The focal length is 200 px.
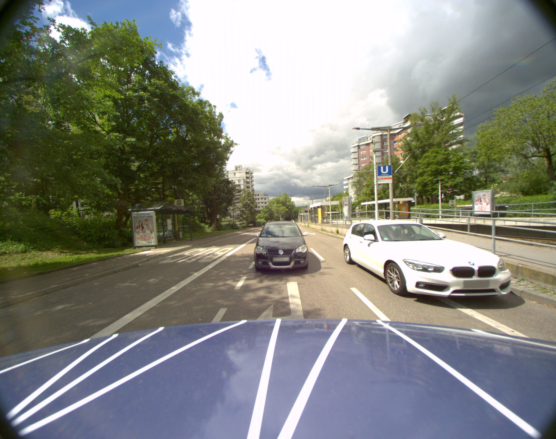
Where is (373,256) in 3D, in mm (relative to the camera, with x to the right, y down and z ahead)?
(2213, 807, 4576)

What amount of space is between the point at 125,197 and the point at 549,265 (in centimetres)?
2166

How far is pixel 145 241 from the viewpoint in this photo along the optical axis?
1145 cm

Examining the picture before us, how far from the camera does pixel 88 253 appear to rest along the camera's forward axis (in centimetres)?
1165

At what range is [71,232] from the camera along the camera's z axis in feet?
43.5

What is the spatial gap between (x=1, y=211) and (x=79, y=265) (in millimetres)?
3077

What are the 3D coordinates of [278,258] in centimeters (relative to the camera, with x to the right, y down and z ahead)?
(0, 101, 539)

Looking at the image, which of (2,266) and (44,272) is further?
(2,266)

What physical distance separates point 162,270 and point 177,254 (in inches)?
133

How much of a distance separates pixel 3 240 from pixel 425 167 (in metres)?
60.5

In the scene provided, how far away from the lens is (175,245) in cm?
1363

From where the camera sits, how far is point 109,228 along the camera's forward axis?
1433 centimetres

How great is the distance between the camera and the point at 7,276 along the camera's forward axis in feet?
21.5

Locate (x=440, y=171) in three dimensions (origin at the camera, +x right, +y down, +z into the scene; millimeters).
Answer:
(32076, -9946, 38854)

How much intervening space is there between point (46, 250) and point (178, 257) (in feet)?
24.5

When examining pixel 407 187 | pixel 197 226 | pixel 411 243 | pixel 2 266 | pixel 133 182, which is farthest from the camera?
pixel 407 187

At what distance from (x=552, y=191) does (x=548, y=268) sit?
80.0ft

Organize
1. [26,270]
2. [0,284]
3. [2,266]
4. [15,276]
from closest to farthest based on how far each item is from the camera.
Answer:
[0,284]
[15,276]
[26,270]
[2,266]

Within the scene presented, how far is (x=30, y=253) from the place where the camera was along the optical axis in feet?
32.1

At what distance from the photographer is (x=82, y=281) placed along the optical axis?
5.66 m

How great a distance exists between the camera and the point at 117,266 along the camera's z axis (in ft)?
24.6

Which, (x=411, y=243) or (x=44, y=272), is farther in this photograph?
(x=44, y=272)
